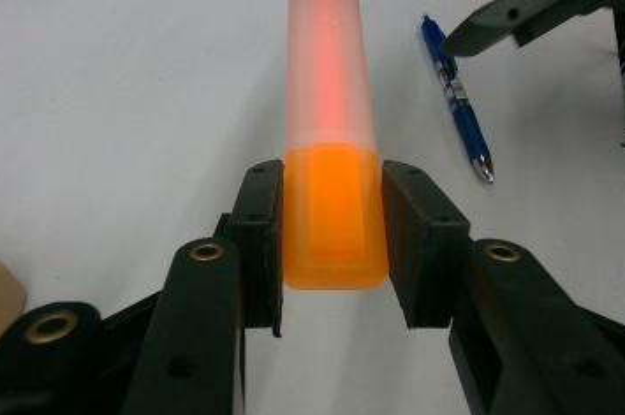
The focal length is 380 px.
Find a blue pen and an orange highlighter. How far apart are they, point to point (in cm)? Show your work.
Blue pen: at (460, 115), depth: about 23.4 cm
Orange highlighter: at (333, 215), depth: about 8.5 cm
Gap in the image plane: about 10.8 cm
Depth gap = 23.4 - 8.5 = 14.9 cm
Straight-line distance = sqrt(gap in the image plane^2 + depth gap^2) = sqrt(10.8^2 + 14.9^2) = 18.4 cm
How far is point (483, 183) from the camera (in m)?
0.219
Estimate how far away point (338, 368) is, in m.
0.164
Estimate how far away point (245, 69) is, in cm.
25.5
